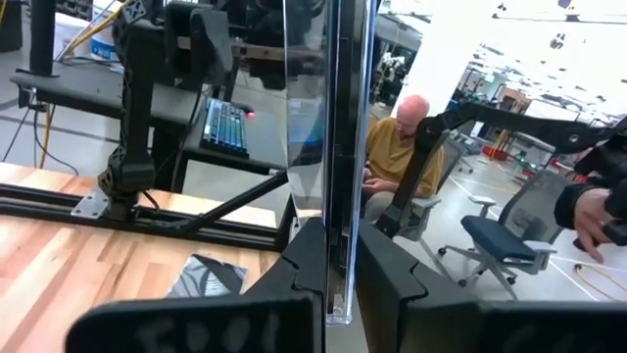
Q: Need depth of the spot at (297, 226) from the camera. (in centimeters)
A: It's about 72.0 cm away.
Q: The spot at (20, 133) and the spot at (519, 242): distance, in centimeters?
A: Straight line: 376.6 cm.
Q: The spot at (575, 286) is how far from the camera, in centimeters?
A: It's roughly 299.6 cm from the lens.
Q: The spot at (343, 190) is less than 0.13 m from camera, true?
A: Yes.
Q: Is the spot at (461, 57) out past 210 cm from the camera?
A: Yes.
